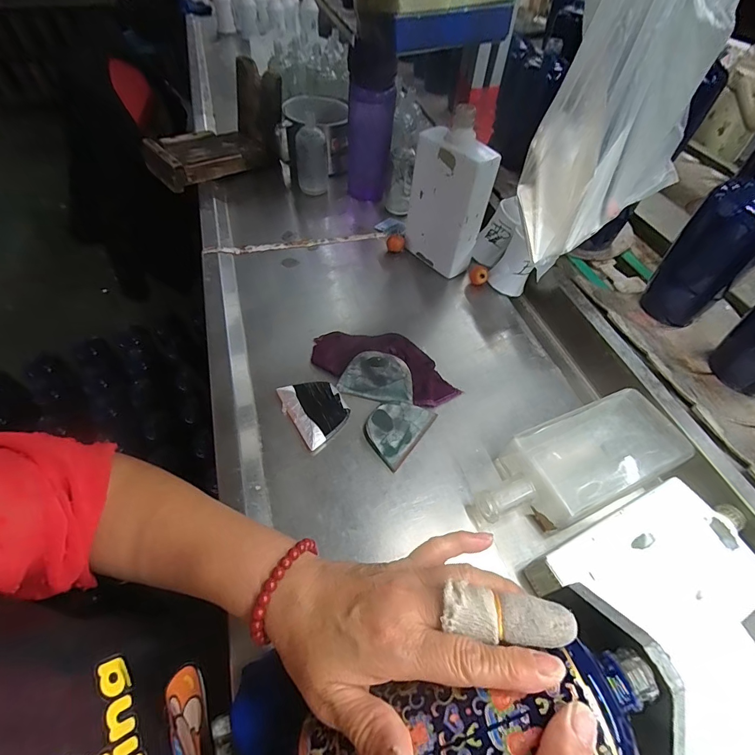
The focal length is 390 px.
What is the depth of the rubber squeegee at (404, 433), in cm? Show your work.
Edges: (432, 410), (388, 468)
True size ≈ 8.0 cm
Size in pixels = √((432 - 388)² + (468 - 410)²) = 73 px
Distance = focal length × true size / size in pixels = 390 × 8.0 / 73 = 42.7 cm
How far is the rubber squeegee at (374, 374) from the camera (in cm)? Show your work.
Edges: (336, 384), (412, 401)
True size ≈ 9.1 cm
Size in pixels = √((412 - 336)² + (401 - 384)²) = 78 px
Distance = focal length × true size / size in pixels = 390 × 9.1 / 78 = 45.5 cm
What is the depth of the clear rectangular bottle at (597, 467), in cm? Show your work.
Edges: (479, 515), (664, 415)
True size ≈ 21.0 cm
Size in pixels = √((664 - 479)² + (515 - 415)²) = 210 px
Distance = focal length × true size / size in pixels = 390 × 21.0 / 210 = 39.0 cm
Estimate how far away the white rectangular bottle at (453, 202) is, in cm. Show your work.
Edges: (472, 107), (425, 264)
True size ≈ 23.1 cm
Size in pixels = √((472 - 425)² + (264 - 107)²) = 164 px
Distance = focal length × true size / size in pixels = 390 × 23.1 / 164 = 54.9 cm
